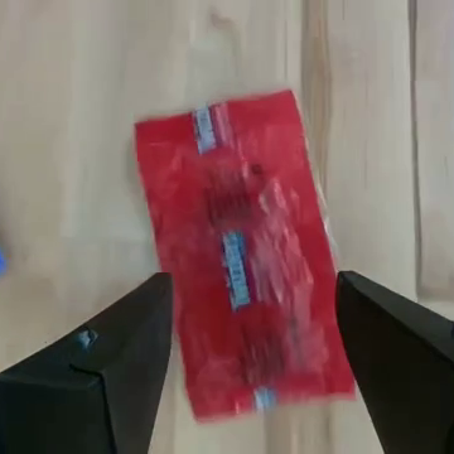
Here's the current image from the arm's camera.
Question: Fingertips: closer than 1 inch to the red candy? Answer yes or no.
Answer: no

